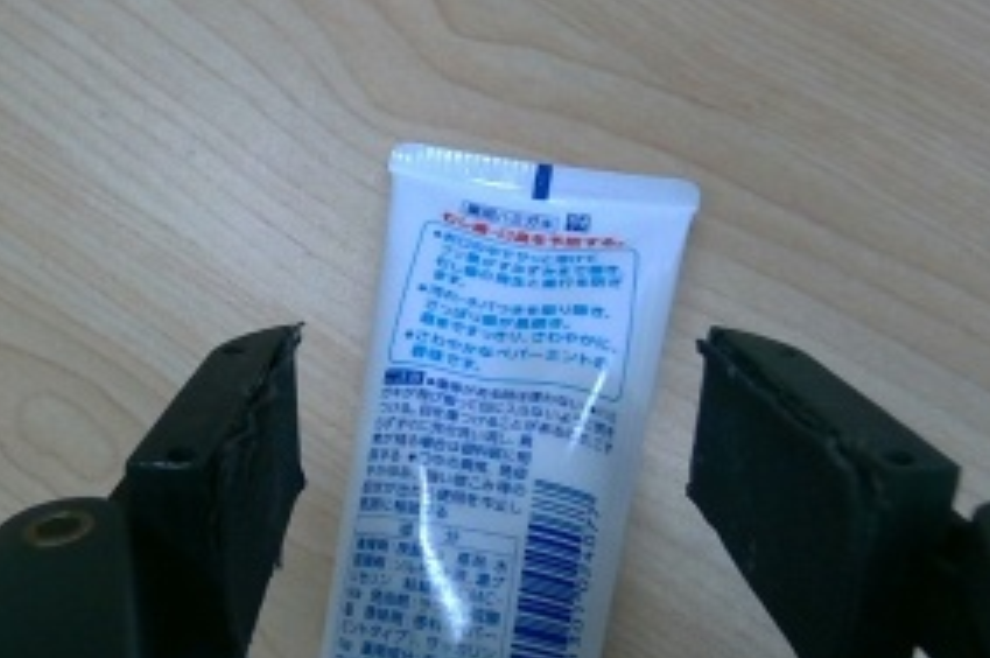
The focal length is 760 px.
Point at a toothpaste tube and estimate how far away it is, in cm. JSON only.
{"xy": [533, 246], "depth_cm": 14.7}
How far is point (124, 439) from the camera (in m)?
0.153
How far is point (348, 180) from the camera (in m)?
0.162
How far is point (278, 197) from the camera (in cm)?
16.3
